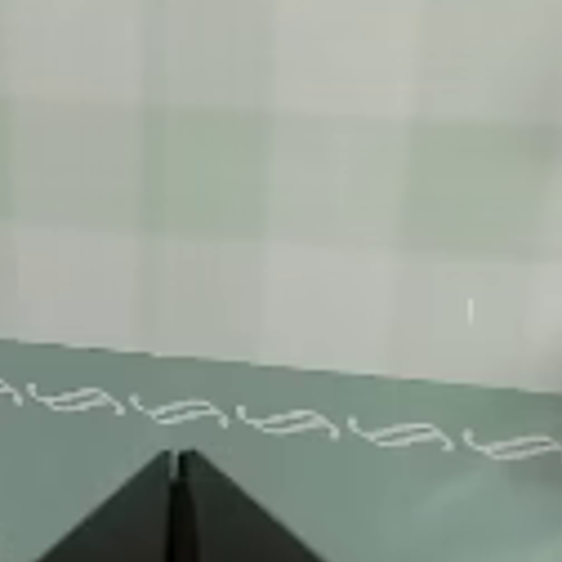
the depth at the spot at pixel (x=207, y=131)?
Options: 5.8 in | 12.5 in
12.5 in
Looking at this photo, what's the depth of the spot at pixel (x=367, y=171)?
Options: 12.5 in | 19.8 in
12.5 in
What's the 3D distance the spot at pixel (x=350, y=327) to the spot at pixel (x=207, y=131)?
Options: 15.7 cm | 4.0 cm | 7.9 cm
7.9 cm
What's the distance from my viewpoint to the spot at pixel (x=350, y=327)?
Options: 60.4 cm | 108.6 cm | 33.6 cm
33.6 cm
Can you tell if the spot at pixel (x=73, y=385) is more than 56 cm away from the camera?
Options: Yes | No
No
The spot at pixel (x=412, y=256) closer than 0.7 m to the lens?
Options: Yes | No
Yes
